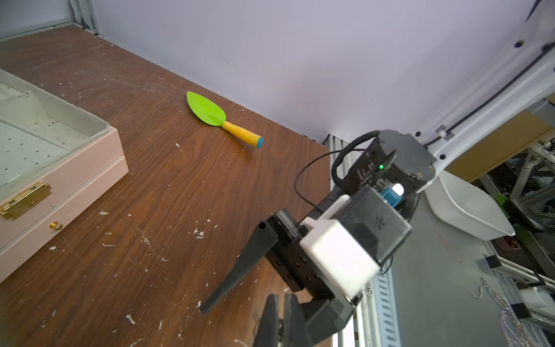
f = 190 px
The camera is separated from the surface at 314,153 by 0.546 m.
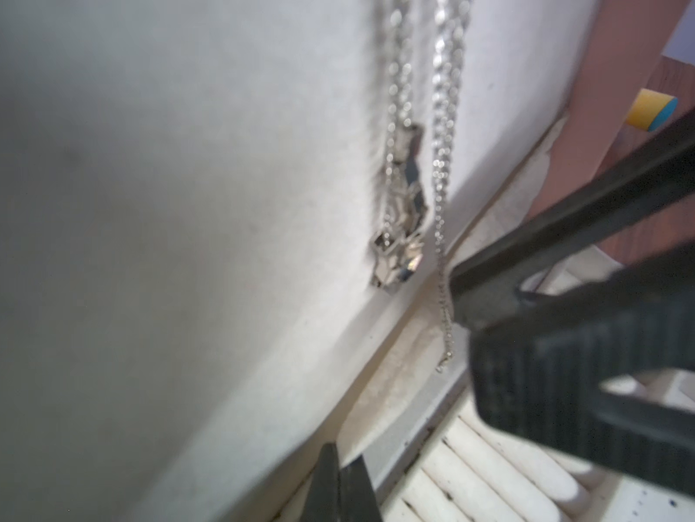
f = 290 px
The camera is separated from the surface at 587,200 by 0.070 m.
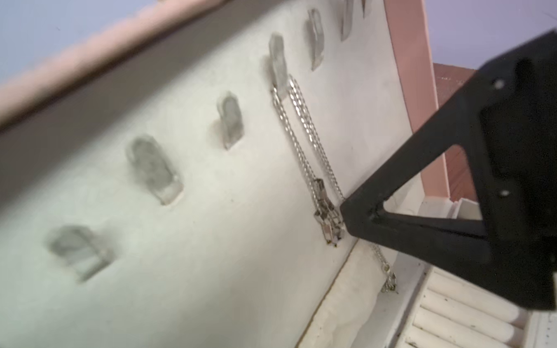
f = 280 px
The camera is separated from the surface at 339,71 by 0.129 m.
